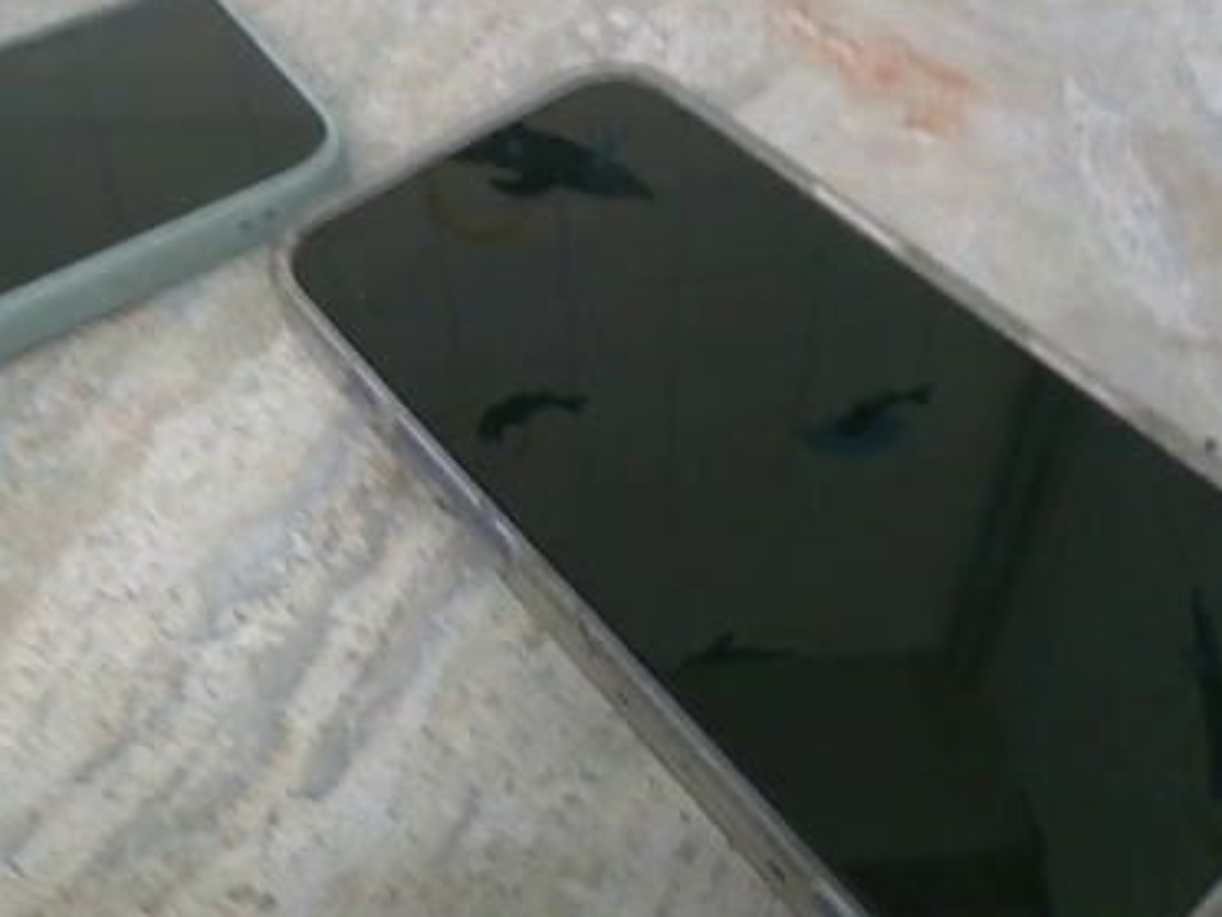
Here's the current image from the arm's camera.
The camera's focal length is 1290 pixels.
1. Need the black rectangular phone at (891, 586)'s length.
About 14 cm
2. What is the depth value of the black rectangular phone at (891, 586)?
About 15 cm
